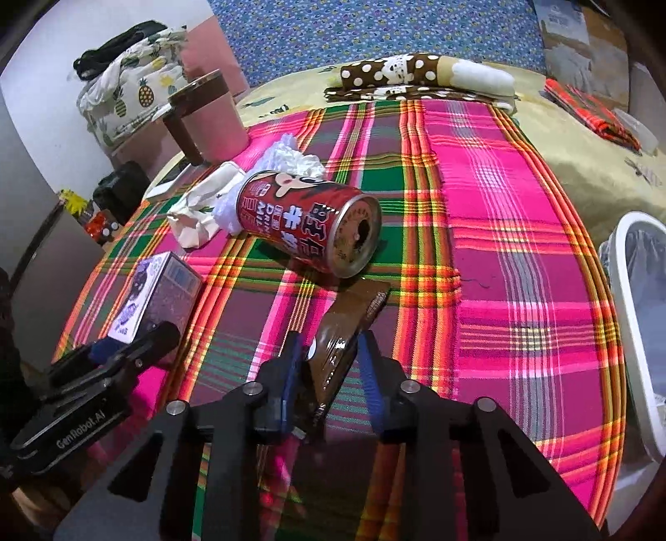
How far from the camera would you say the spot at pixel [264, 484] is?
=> Approx. 93 mm
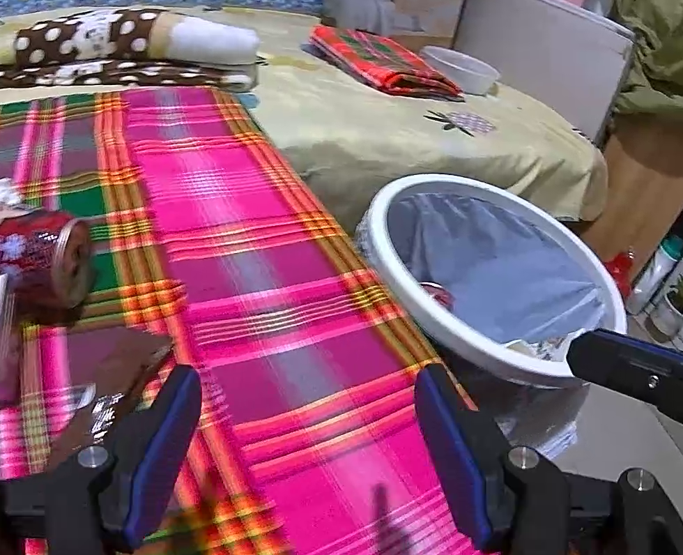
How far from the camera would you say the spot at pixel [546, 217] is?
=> Approx. 412 mm
